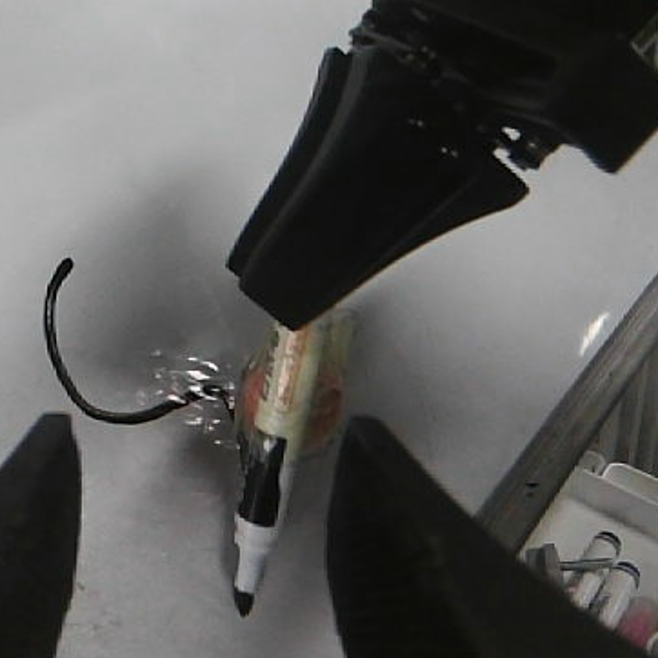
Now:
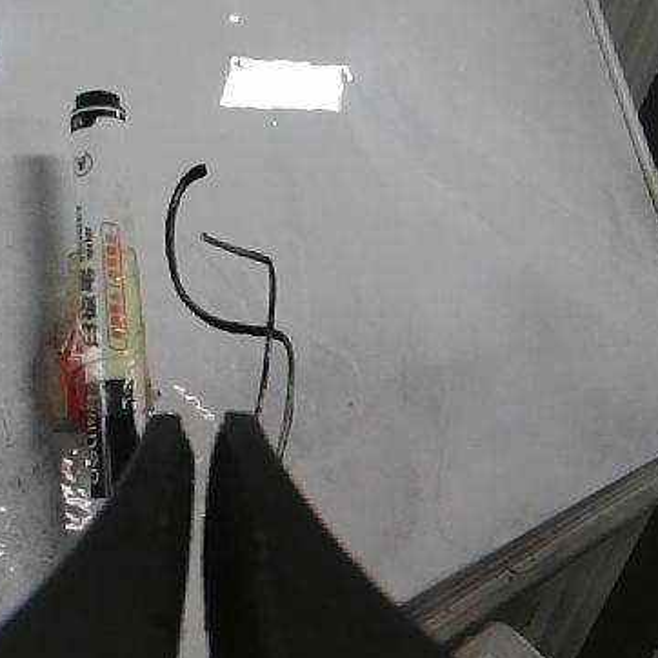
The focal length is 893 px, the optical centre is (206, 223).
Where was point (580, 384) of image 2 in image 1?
[551, 246]
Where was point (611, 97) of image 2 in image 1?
out of view
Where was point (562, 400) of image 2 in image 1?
[536, 275]
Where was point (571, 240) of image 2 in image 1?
hidden
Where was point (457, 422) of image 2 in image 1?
[428, 365]
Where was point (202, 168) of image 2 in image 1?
[61, 263]
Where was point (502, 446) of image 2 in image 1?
[485, 360]
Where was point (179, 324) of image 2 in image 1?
[91, 447]
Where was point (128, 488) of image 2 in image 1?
on the gripper
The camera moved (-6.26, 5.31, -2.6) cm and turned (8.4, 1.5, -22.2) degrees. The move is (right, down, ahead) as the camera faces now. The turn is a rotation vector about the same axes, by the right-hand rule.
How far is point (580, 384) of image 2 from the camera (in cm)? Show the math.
Same point in image 1: (551, 246)
Lens distortion: small
Without the rotation = (551, 246) rotated by (-8.4, -1.5, 22.2) degrees = (473, 502)
Shift in y = 502 - 384 = 118 px
Pixels from centre = 502 - 223 = 279 px
Depth = (focal length * move down - pixels from centre * move ahead) / shift = (893 * 5.31 - 279 * (-2.6)) / 118 = (4741.83 - (-725.4)) / 118 = 5467.23 / 118 = 46.3 cm
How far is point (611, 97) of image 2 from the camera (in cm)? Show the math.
Same point in image 1: out of view, so can't triangulate
Estimated depth ~ 62.4 cm
